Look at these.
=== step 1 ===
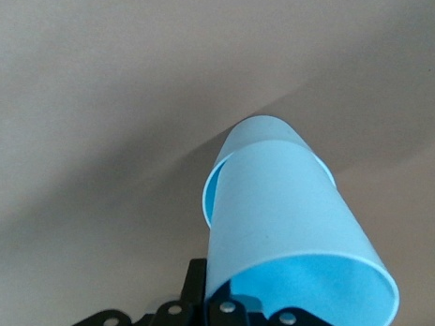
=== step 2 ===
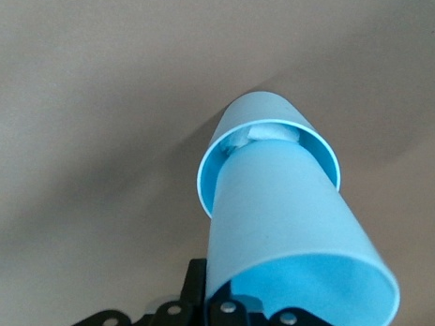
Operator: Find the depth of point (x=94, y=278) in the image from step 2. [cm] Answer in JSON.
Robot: {"estimate_cm": 31.8}
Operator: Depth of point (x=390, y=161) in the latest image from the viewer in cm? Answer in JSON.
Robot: {"estimate_cm": 26.6}
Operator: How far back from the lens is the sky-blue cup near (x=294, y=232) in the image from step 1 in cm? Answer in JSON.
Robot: {"estimate_cm": 12.0}
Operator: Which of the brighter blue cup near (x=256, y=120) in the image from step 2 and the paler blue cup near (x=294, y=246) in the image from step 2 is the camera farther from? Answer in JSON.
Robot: {"estimate": "brighter blue cup"}
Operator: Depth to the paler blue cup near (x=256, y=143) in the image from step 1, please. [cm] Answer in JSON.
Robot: {"estimate_cm": 19.4}
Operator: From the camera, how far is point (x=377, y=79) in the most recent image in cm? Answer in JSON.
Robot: {"estimate_cm": 23.8}
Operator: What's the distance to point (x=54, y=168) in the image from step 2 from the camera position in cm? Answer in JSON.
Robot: {"estimate_cm": 27.0}
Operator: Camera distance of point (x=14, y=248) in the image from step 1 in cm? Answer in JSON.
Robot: {"estimate_cm": 32.5}
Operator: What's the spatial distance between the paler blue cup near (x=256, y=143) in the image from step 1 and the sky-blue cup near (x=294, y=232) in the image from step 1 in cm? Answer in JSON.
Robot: {"estimate_cm": 8.1}
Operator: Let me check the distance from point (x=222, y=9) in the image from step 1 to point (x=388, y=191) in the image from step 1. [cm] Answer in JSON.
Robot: {"estimate_cm": 18.9}
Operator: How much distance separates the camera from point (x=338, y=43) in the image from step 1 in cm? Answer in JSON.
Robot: {"estimate_cm": 23.4}
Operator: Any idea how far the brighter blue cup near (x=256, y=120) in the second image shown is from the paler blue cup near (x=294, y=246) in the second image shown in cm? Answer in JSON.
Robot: {"estimate_cm": 7.9}
